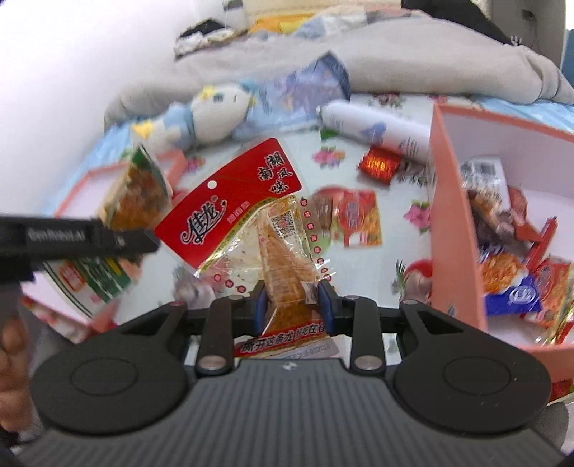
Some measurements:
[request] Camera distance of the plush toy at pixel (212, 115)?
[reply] 0.445 m
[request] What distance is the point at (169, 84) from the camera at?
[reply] 0.637 m
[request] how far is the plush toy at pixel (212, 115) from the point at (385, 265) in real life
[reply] 0.387 m
